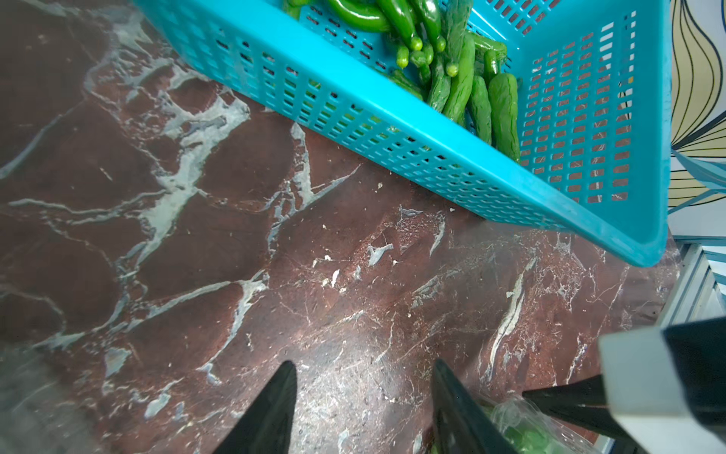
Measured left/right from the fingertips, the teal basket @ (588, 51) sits 20 centimeters to the right.
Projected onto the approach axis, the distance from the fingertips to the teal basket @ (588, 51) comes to 21 centimeters.
